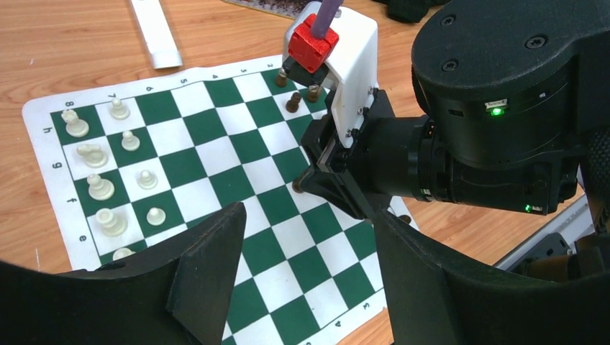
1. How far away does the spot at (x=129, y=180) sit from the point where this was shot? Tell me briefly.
Roughly 29.4 centimetres from the viewpoint.
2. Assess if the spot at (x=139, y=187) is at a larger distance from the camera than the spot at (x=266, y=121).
No.
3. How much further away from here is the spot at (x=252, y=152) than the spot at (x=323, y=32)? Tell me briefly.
It's 19.7 centimetres deeper.
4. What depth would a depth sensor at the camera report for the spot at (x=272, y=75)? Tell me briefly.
It's roughly 39.6 centimetres from the lens.
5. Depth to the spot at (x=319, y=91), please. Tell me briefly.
Somewhere near 39.1 centimetres.
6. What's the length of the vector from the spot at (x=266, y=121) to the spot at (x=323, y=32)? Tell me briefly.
Straight line: 22.6 centimetres.
